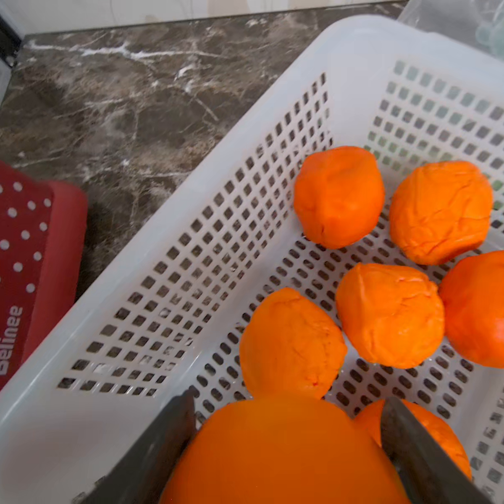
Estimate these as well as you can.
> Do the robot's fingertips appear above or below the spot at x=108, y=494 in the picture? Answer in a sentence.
In the picture, the robot's fingertips are above the spot at x=108, y=494.
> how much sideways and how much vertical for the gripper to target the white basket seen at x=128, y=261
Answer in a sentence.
Translate 8.5 cm to the left and 1.4 cm up.
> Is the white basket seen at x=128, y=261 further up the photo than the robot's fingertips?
Yes.
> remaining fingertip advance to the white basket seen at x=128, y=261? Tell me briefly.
7.3 cm from the fingertips.
